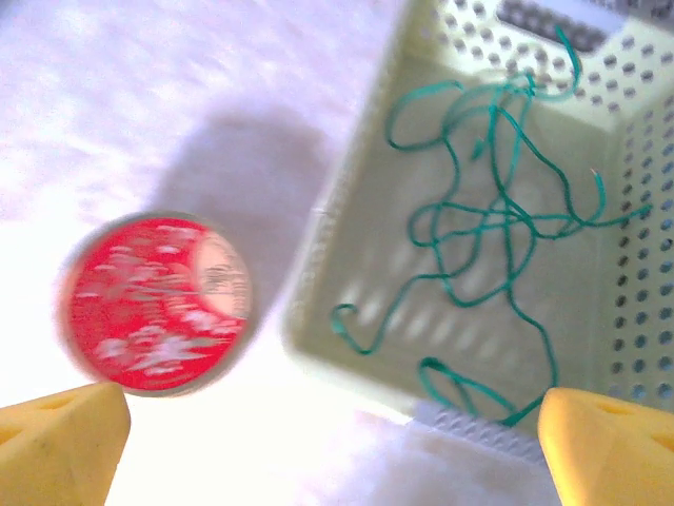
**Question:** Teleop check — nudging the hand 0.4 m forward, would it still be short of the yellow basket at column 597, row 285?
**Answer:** no

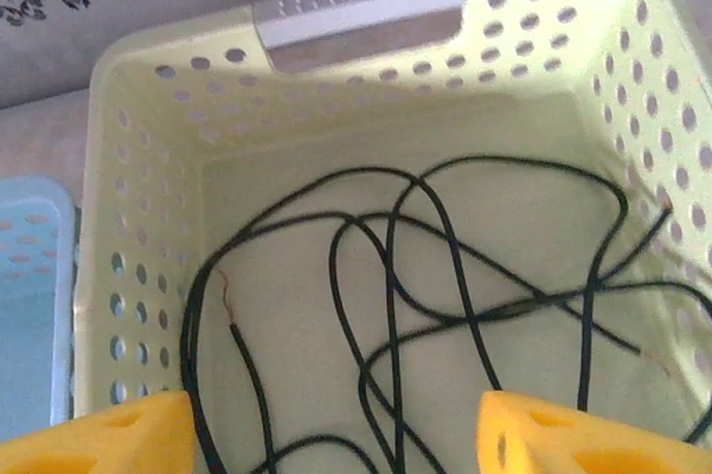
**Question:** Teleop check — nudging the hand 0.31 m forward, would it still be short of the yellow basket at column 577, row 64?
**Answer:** no

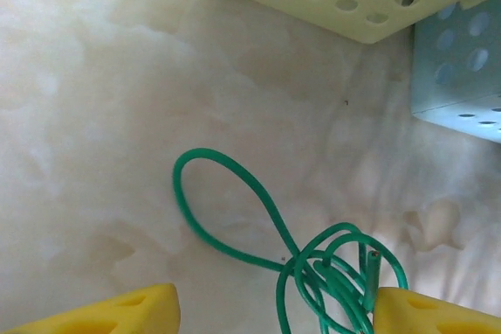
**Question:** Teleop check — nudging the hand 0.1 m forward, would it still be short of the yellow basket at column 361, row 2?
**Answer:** no

